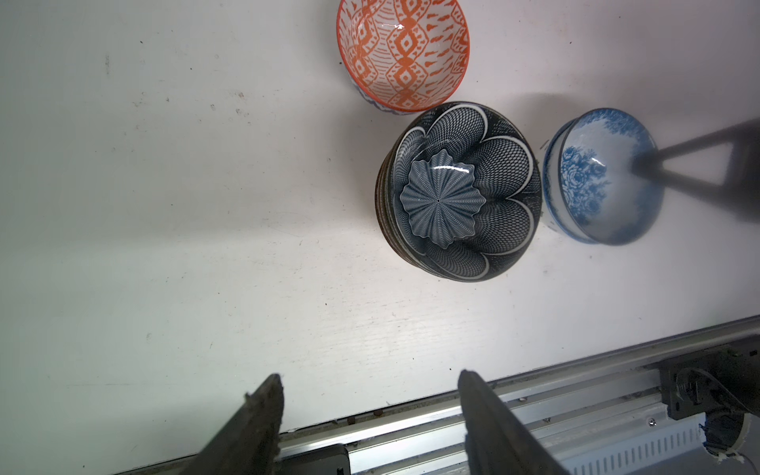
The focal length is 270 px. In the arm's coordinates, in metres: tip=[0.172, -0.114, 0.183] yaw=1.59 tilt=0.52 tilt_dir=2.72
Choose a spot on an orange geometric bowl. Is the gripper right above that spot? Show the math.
Orange geometric bowl: pixel (402, 40)
Where the gripper would land: (333, 288)
Offset right in the picture: about 0.068 m
Offset up in the picture: about 0.232 m
Picture right, in the arm's axes = (cos(yaw), sin(yaw)) = (cos(1.59), sin(1.59)) = (-0.019, 1.000)
Picture up, in the arm's axes = (-sin(yaw), cos(yaw)) = (-1.000, -0.019)
Move = offset right * picture right + offset up * picture up = 0.068 * (-0.019, 1.000) + 0.232 * (-1.000, -0.019) = (-0.233, 0.064) m
Goal = tip + move = (0.172, -0.114) + (-0.233, 0.064) = (-0.061, -0.050) m
Length of the move = sqrt((-0.233)^2 + 0.064^2) = 0.242 m
Lined up (within 0.02 m)? 0.242 >= 0.02, so no
